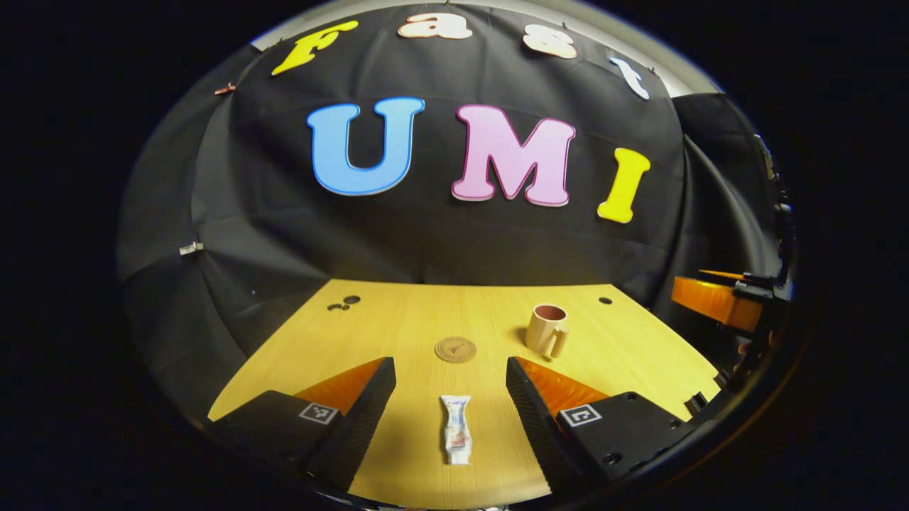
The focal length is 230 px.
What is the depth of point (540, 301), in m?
0.669
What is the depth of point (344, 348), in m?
0.419
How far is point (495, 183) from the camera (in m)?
0.582
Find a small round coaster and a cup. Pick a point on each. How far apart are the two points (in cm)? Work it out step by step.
Small round coaster: at (456, 350), depth ≈ 45.3 cm
Cup: at (547, 328), depth ≈ 41.2 cm
Difference across the image ≈ 19.4 cm
Depth difference = 45.3 − 41.2 = 4.1 cm
Distance = √(difference across the image² + depth difference²) = √(19.4² + 4.1²) = 19.8 cm
